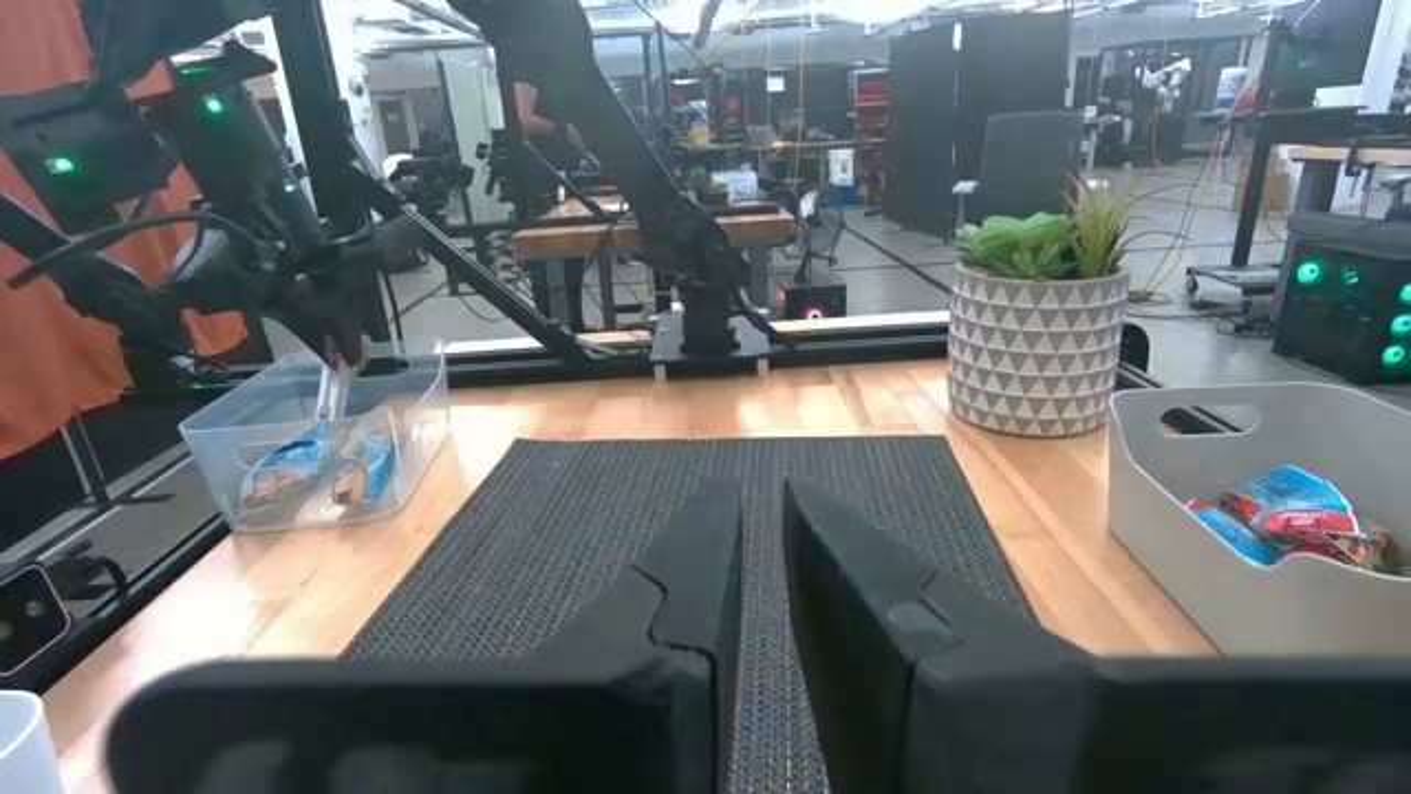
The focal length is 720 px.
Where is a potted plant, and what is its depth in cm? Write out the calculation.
Pixel: (1041, 276)
Edges: (1028, 435), (1045, 216)
Apparent size = √((1045 − 1028)² + (435 − 216)²) = 220 px
Actual size ≈ 17.2 cm
Depth = focal length × actual size / apparent size = 720 × 17.2 / 220 = 56.3 cm
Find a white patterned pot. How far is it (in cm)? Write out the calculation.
Pixel: (1037, 329)
Edges: (1033, 436), (1039, 284)
Apparent size = √((1039 − 1033)² + (436 − 284)²) = 152 px
Actual size ≈ 12.0 cm
Depth = focal length × actual size / apparent size = 720 × 12.0 / 152 = 56.8 cm
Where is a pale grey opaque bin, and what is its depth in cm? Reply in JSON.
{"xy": [1310, 605], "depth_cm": 27.5}
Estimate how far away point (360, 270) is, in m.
0.516
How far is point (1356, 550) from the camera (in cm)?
32.3
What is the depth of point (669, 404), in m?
0.689
